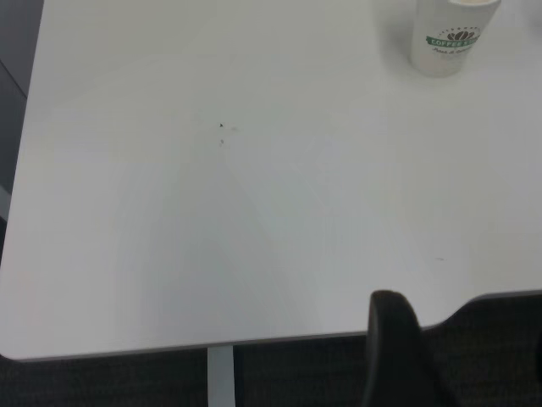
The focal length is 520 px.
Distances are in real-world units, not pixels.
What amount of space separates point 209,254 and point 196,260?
1.4cm

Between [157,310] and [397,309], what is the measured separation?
1.305 ft

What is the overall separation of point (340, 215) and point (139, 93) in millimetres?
271

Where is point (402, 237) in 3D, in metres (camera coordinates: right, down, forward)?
(0.122, 0.027, 0.503)

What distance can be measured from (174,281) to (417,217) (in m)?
0.24

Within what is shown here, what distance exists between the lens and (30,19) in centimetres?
82.2

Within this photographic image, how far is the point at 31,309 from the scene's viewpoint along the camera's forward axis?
486mm

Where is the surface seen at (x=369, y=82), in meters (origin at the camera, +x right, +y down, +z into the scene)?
(0.105, -0.143, 0.587)

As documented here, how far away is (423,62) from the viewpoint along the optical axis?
0.57 m

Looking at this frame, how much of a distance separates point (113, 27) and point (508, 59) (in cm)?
46.6

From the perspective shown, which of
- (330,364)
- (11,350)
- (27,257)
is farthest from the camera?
(330,364)

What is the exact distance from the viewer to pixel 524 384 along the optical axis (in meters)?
0.12

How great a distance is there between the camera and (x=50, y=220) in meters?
0.53

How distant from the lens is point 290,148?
0.55 metres

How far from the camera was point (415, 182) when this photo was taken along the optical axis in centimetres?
52.9

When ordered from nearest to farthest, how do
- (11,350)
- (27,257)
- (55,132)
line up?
1. (11,350)
2. (27,257)
3. (55,132)

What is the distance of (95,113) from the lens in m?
0.58

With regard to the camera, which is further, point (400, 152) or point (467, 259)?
point (400, 152)

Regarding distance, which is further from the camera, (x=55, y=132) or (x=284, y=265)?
(x=55, y=132)

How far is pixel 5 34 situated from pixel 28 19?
5.2 centimetres

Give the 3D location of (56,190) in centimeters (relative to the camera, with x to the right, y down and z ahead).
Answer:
(-22.8, -2.0, 54.1)

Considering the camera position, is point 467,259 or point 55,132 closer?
point 467,259

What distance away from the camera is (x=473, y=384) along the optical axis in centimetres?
121.4
